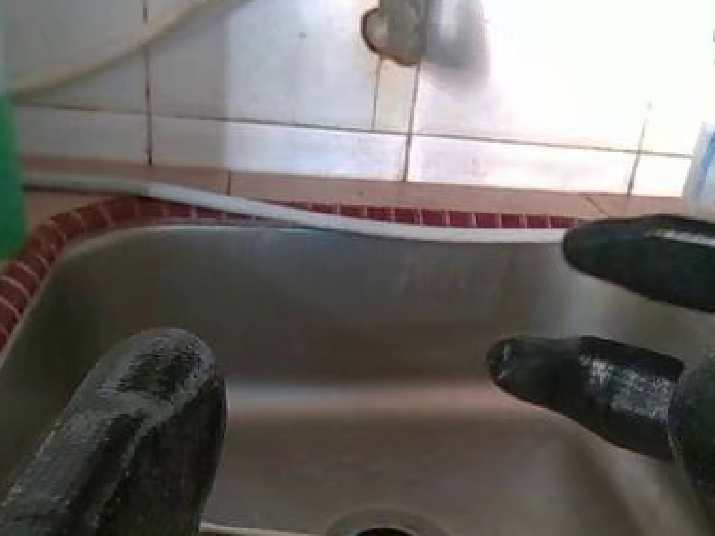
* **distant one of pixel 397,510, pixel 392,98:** pixel 392,98
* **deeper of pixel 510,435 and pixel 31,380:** pixel 510,435
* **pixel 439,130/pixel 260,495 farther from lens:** pixel 439,130
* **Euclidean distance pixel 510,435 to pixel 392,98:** 257 mm
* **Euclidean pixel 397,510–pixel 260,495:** 86 mm
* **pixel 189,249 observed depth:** 480 mm
